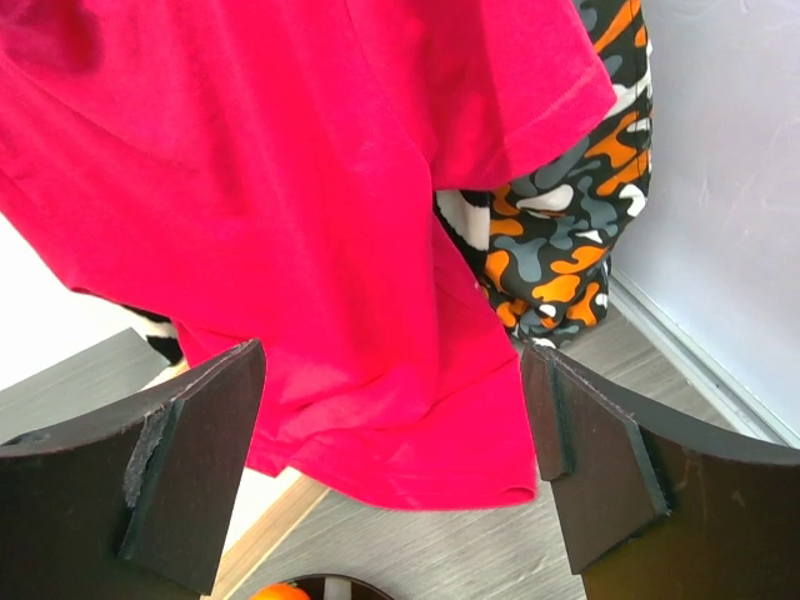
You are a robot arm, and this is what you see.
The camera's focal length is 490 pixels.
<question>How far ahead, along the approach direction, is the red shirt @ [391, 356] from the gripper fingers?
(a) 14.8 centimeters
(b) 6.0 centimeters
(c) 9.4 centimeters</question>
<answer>a</answer>
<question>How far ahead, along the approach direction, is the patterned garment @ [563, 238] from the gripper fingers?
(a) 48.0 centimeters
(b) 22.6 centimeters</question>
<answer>b</answer>
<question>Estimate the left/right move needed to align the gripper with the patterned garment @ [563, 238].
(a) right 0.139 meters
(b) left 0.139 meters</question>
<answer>a</answer>
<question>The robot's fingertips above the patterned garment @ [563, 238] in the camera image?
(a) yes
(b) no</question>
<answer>b</answer>
